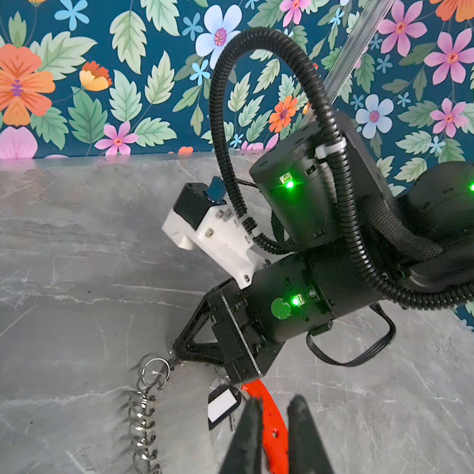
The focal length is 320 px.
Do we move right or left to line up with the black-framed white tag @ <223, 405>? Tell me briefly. Left, as far as I can tell.
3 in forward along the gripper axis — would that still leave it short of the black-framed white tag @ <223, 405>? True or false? True.
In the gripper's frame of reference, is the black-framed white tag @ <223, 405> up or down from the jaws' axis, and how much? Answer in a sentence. The gripper should go 7.2 in down.
